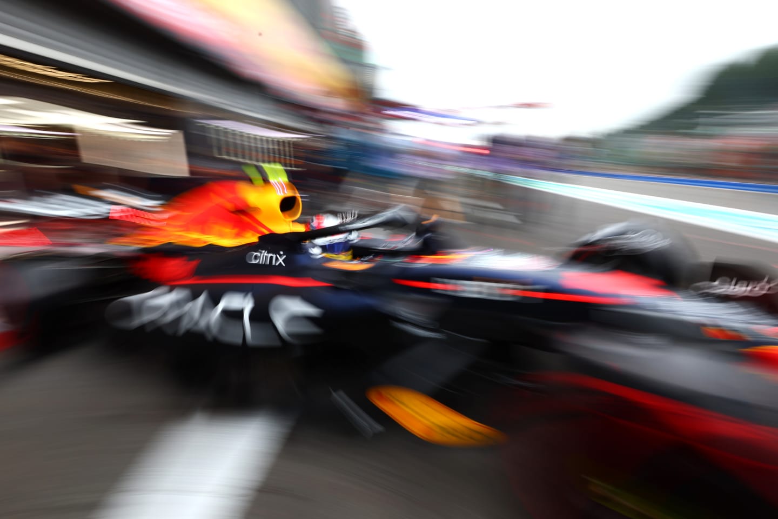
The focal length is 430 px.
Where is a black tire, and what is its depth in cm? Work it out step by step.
Location: (639, 251)
Edges: (572, 244), (698, 262)
Size in the image = √((698 - 572)² + (262 - 244)²) = 127 px
Actual size ≈ 63.8 cm
Distance from the camera = focal length × actual size / size in the image = 430 × 63.8 / 127 = 216.0 cm
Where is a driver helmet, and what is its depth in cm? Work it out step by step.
Location: (332, 241)
Edges: (314, 217), (348, 258)
Size in the image = √((348 - 314)² + (258 - 217)²) = 53 px
Actual size ≈ 33.0 cm
Distance from the camera = focal length × actual size / size in the image = 430 × 33.0 / 53 = 267.7 cm
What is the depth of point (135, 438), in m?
1.883
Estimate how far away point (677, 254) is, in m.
2.120
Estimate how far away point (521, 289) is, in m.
1.750
